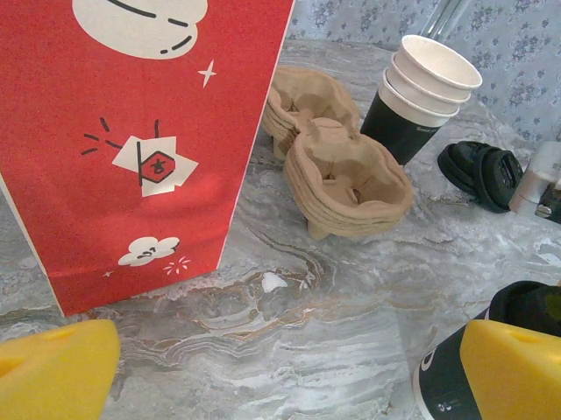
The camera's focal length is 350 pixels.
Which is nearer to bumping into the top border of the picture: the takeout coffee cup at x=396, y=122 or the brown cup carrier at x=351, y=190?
the takeout coffee cup
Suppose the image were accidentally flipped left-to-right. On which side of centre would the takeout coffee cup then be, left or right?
left
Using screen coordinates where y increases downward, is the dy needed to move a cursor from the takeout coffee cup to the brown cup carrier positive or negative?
positive
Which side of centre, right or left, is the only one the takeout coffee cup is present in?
right
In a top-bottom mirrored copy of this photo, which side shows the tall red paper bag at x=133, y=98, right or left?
left
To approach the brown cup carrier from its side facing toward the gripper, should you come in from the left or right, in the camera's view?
left
